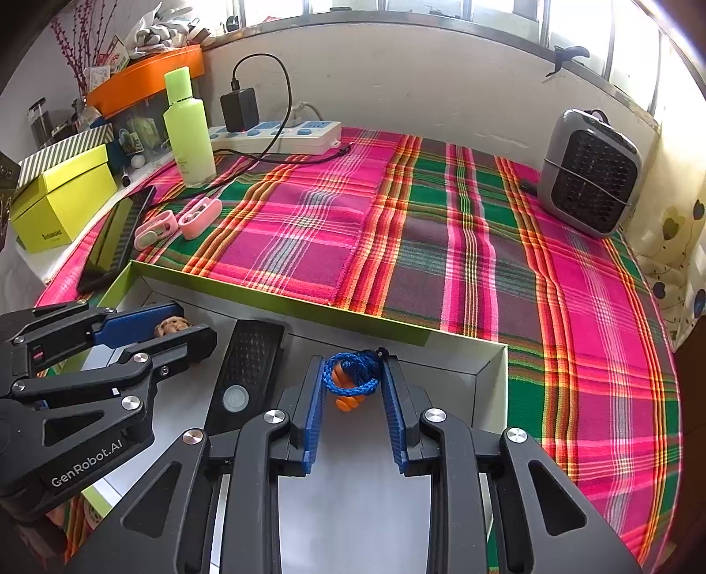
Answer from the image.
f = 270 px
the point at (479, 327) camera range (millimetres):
154
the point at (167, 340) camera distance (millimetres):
102
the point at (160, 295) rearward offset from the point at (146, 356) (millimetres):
84
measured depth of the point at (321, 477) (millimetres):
105
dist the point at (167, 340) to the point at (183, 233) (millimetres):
143
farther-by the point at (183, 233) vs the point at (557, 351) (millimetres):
65
